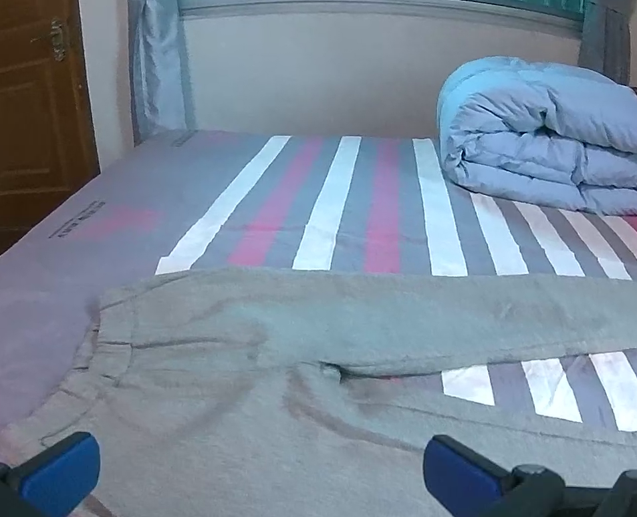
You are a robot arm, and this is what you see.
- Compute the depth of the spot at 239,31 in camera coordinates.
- ~1.762 m.
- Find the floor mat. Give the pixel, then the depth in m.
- Not found.
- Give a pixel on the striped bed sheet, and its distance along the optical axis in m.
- 343,200, 0.980 m
